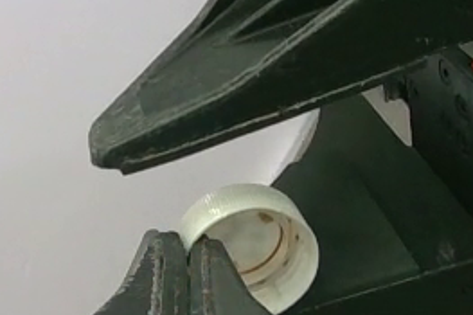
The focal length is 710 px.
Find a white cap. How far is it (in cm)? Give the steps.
Location: (270, 243)
Edge pixels: (204, 197), (311, 279)
Size in the image = sqrt((311 - 204)^2 + (279 - 197)^2) = 135 px
True size ≈ 3.0 cm
Depth = focal length * true size / size in the image = 710 * 3.0 / 135 = 15.8 cm
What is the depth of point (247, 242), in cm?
15.4
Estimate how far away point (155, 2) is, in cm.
88.6
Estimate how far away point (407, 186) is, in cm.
18.6
